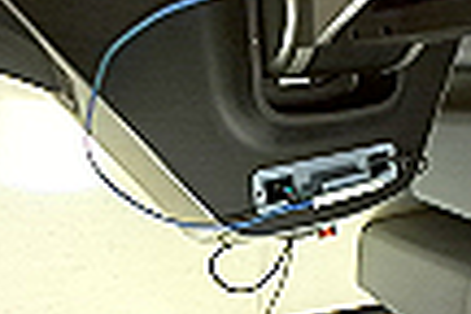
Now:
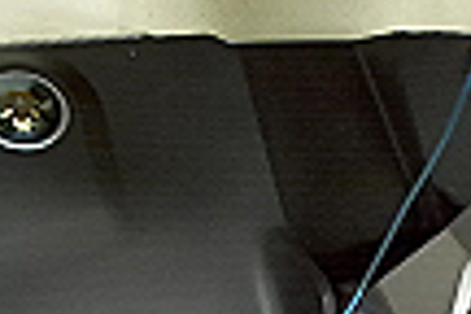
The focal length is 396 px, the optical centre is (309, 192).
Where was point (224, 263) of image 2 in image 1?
out of view
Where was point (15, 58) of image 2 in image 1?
out of view
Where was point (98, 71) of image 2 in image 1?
out of view
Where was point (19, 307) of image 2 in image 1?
out of view
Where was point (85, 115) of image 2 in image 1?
out of view
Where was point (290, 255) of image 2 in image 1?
out of view
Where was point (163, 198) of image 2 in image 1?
out of view
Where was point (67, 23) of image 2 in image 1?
out of view
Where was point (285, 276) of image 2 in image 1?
out of view
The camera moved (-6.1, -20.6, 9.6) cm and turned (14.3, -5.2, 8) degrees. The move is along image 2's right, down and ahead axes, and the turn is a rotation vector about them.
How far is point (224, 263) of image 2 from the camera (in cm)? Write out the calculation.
Same point in image 1: out of view, so can't triangulate
Estimated depth ≈ 31.6 cm
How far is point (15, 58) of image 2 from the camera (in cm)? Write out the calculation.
Same point in image 1: out of view, so can't triangulate
Estimated depth ≈ 27.5 cm
